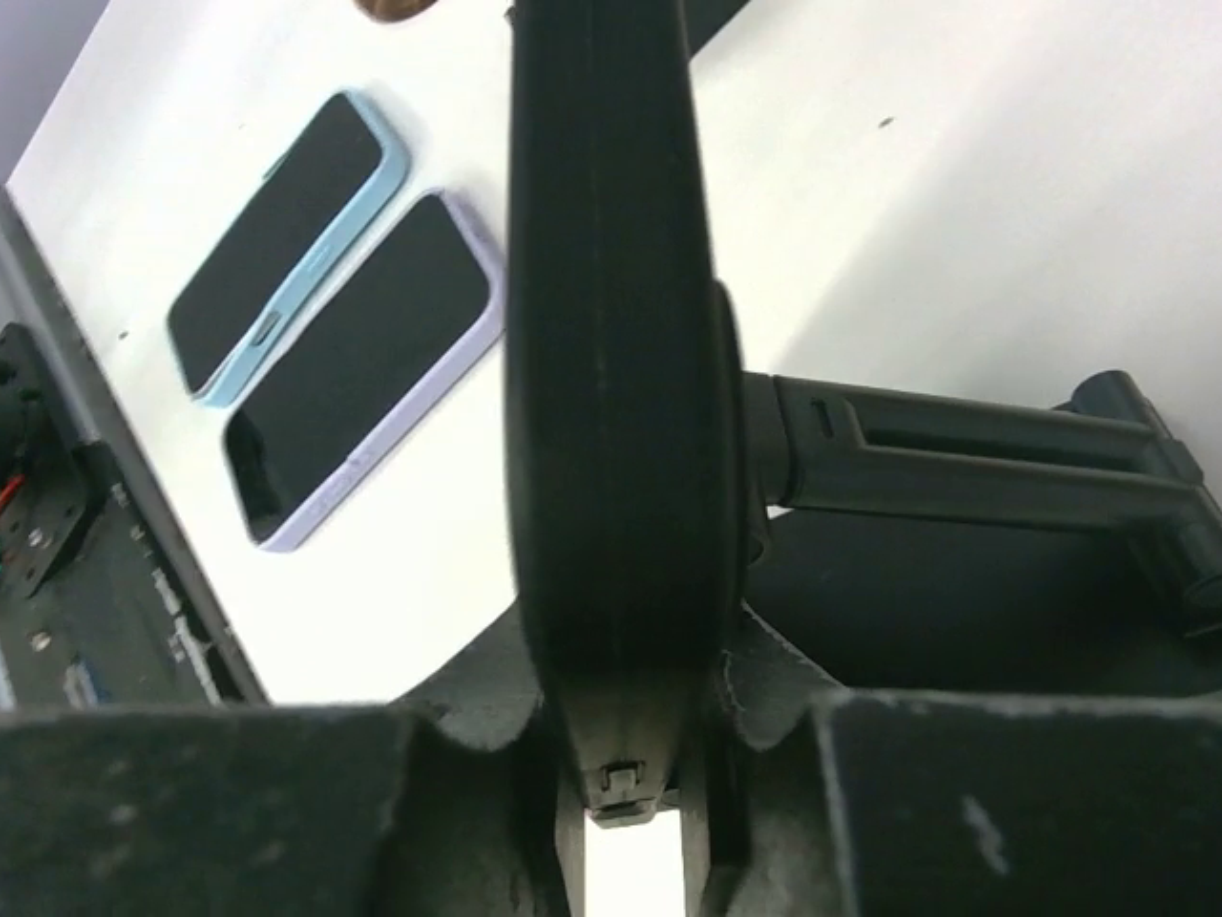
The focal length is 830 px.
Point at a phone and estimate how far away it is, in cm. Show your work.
Position in the image: (338, 172)
Endpoints: (184, 374), (383, 117)
Size in pixels = √((383 − 184)² + (374 − 117)²) = 325 px
True size ≈ 14.9 cm
Distance = focal length × true size ÷ size in pixels = 830 × 14.9 ÷ 325 = 38.1 cm
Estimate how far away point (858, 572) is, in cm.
18.6
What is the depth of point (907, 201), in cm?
22.6
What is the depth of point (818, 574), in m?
0.189
